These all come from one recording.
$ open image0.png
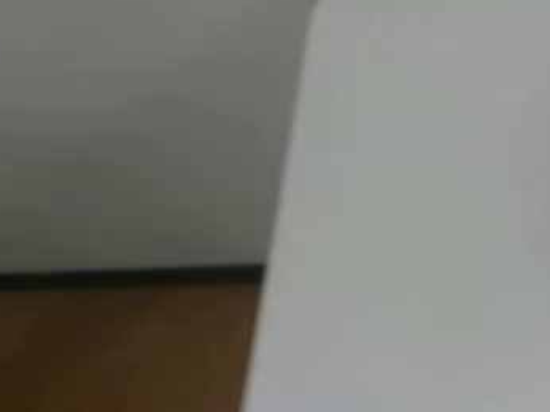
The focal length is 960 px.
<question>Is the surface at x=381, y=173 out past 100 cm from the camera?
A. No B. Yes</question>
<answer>A. No</answer>
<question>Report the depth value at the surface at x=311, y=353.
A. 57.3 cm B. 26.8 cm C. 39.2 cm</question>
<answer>A. 57.3 cm</answer>
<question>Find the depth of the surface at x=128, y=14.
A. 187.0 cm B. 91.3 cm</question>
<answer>B. 91.3 cm</answer>
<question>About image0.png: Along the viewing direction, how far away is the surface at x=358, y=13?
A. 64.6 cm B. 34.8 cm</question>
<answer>A. 64.6 cm</answer>
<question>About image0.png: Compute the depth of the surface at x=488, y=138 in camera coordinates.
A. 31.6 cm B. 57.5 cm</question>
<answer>B. 57.5 cm</answer>
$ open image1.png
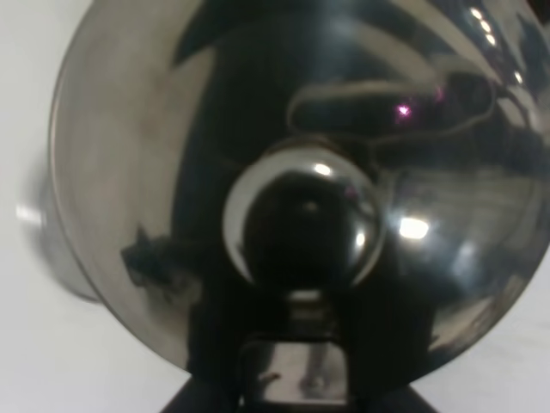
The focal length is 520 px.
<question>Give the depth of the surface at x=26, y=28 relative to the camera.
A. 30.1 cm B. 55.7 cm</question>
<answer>A. 30.1 cm</answer>
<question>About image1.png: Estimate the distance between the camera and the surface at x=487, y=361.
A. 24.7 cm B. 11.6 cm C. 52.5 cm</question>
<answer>A. 24.7 cm</answer>
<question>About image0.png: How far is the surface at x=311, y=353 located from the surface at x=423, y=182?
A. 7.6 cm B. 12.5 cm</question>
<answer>B. 12.5 cm</answer>
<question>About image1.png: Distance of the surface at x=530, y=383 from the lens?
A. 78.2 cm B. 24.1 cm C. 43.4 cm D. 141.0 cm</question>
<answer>B. 24.1 cm</answer>
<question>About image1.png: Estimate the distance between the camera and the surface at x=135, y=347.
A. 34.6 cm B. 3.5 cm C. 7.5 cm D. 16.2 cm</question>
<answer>A. 34.6 cm</answer>
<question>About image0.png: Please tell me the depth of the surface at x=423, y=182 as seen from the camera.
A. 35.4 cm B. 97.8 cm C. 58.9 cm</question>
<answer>C. 58.9 cm</answer>
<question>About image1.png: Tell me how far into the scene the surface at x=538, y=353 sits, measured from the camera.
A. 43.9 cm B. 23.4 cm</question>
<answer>B. 23.4 cm</answer>
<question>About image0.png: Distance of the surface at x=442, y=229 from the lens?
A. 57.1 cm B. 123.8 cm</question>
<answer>A. 57.1 cm</answer>
